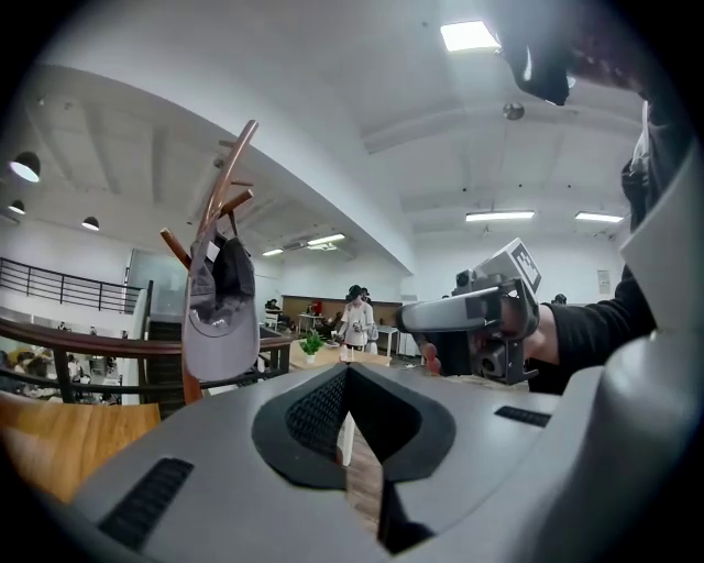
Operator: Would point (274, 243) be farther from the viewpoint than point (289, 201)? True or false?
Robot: true
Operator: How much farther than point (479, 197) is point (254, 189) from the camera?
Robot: approx. 48 cm
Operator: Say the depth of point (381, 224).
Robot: approx. 228 cm
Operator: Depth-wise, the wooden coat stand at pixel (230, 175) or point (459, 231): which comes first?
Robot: the wooden coat stand at pixel (230, 175)
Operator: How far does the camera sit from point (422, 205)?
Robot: approx. 293 cm
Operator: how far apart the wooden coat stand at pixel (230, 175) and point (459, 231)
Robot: approx. 439 cm
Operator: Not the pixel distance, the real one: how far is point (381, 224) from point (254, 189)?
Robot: approx. 269 cm
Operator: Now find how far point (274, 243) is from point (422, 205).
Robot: approx. 483 cm
